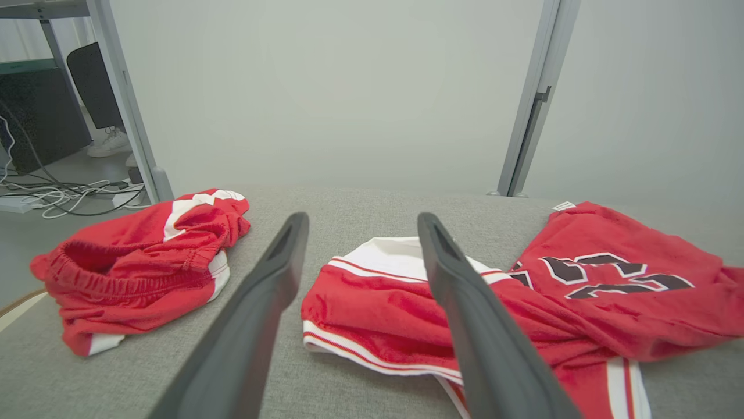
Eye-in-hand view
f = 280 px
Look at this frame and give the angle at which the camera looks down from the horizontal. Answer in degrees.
30
